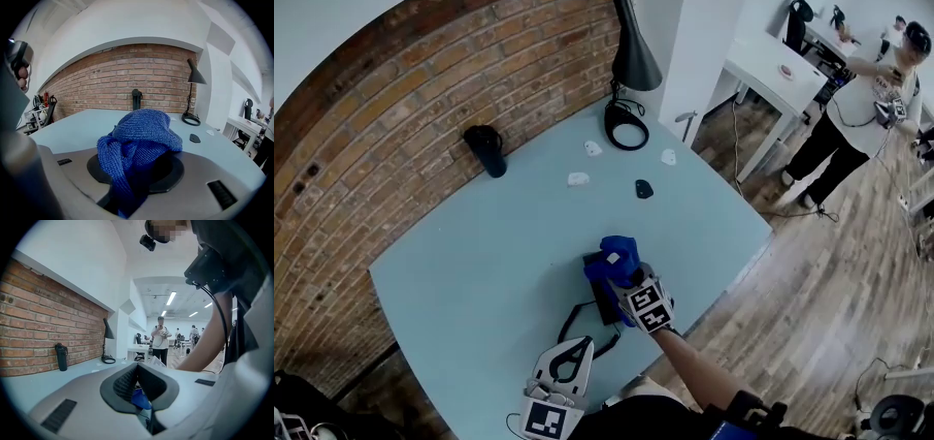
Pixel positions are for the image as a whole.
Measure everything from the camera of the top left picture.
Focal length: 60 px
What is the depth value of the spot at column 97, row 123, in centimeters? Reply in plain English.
In camera coordinates, the spot at column 97, row 123 has a depth of 39 centimeters.
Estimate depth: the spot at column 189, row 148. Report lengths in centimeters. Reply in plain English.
The spot at column 189, row 148 appears at a camera distance of 19 centimeters.
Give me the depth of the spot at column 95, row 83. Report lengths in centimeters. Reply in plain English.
The estimated depth of the spot at column 95, row 83 from the camera is 65 centimeters.
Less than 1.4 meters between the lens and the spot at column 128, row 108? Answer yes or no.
Yes.
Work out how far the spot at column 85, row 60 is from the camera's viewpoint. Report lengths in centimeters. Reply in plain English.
Along the camera's viewing axis, the spot at column 85, row 60 is 58 centimeters out.
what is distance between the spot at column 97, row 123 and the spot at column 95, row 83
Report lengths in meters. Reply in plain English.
Straight-line distance, the spot at column 97, row 123 to the spot at column 95, row 83: 0.52 meters.
